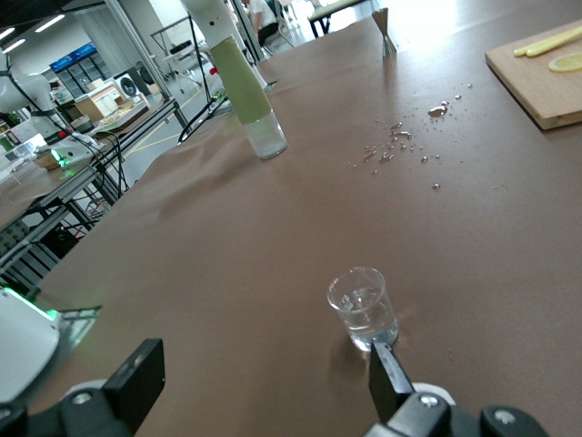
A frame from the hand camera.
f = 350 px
Q: Compute the depth of the point at (558, 72) in camera coordinates. Report lengths in millimeters.
A: Maybe 513 millimeters.
Q: Find the depth of the point at (370, 399). Report lengths in millimeters.
A: Maybe 272 millimeters.
Q: Which one is closer up, the point at (115, 279) or the point at (103, 386)?
A: The point at (103, 386) is closer.
Q: The point at (70, 137) — depth in millimeters?
A: 1557 millimeters, roughly.
Q: Which is at a greater distance from the camera, the point at (406, 164) or the point at (284, 415)?
A: The point at (406, 164), by depth.
